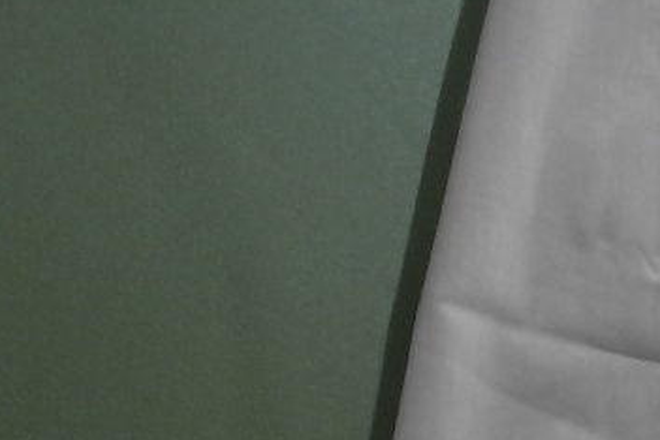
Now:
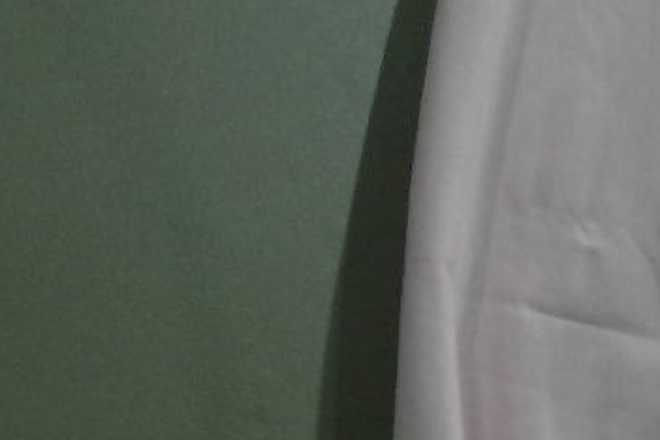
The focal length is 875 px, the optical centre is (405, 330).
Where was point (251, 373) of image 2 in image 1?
[307, 411]
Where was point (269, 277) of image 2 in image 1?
[328, 312]
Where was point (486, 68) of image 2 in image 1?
[549, 99]
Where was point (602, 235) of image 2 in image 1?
out of view
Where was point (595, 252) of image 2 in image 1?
[659, 289]
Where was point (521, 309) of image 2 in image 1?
[584, 347]
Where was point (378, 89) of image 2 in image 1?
[440, 119]
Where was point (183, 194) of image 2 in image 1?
[241, 226]
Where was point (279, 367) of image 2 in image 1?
[336, 405]
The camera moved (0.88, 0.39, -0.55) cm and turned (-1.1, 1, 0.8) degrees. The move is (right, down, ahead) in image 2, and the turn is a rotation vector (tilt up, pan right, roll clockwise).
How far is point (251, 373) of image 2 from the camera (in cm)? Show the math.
Match in image 1: (307, 411)
Lens distortion: small
Without the rotation = (307, 411) rotated by (1.1, -1, -0.8) degrees = (293, 396)
Shift in x = 293 - 251 = 42 px
Pixels from centre = 293 - 405 = -112 px
Depth = (focal length * move right - pixels from centre * move ahead) / shift = (875 * 0.88 - (-112) * (-0.55)) / 42 = (770 - 61.6) / 42 = 708.4 / 42 = 16.9 cm
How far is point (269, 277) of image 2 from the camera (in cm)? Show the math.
Match in image 1: (328, 312)
Lens distortion: small
Without the rotation = (328, 312) rotated by (1.1, -1, -0.8) degrees = (312, 296)
Shift in x = 312 - 269 = 43 px
Pixels from centre = 312 - 405 = -93 px
Depth = (focal length * move right - pixels from centre * move ahead) / shift = (875 * 0.88 - (-93) * (-0.55)) / 43 = (770 - 51.15) / 43 = 718.85 / 43 = 16.7 cm
